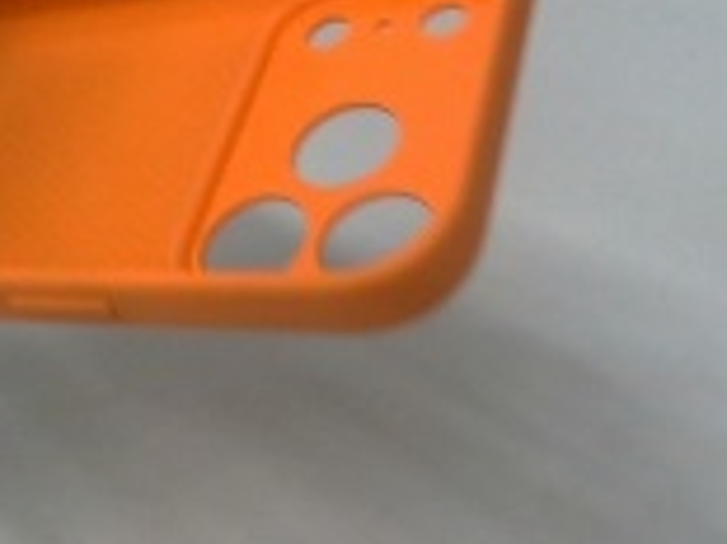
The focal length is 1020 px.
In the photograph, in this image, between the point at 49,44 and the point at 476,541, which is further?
the point at 476,541

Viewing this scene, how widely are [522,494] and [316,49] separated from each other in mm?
134

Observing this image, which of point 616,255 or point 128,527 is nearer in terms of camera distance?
point 128,527

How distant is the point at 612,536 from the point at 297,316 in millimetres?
142

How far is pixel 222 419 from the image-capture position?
0.287 meters

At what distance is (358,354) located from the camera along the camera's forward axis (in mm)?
292

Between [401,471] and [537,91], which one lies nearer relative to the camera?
[401,471]

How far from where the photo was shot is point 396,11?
0.517ft

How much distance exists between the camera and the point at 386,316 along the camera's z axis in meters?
0.123

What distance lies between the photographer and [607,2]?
389mm

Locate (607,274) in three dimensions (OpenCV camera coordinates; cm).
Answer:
(6.8, 0.0, 29.2)

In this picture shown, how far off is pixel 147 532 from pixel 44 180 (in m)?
0.127

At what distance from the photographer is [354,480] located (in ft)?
0.863

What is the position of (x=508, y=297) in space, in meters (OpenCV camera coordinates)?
(0.041, 0.007, 0.295)

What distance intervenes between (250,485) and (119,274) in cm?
14.0

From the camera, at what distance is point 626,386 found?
0.871ft

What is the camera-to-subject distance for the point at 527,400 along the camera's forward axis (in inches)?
10.59
